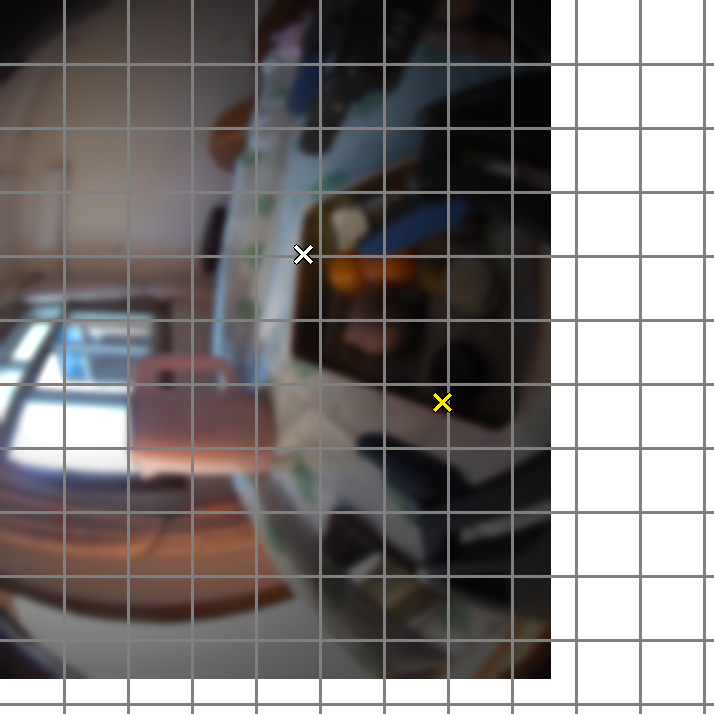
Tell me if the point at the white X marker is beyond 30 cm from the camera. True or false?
false
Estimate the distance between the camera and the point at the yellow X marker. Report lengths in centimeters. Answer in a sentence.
The depth is 13 cm.
